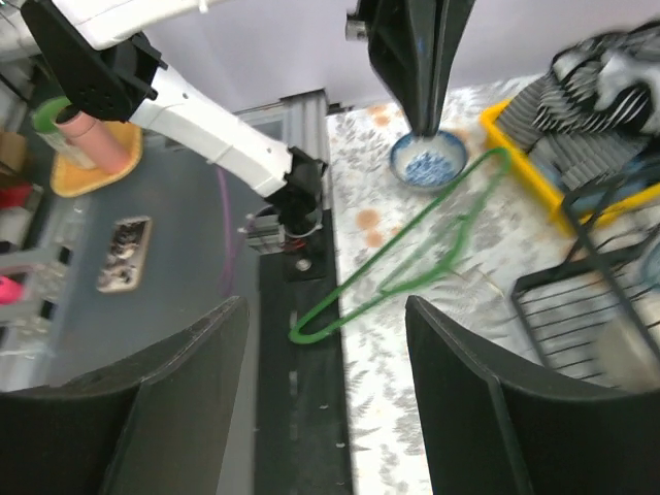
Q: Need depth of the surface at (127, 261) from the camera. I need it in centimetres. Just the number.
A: 71.7
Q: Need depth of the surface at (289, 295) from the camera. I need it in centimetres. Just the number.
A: 62.5
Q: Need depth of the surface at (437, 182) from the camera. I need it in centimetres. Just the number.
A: 65.6
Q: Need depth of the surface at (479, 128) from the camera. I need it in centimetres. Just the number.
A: 71.0
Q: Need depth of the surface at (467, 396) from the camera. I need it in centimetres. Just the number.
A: 8.2
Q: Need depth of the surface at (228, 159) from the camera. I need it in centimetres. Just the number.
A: 50.3
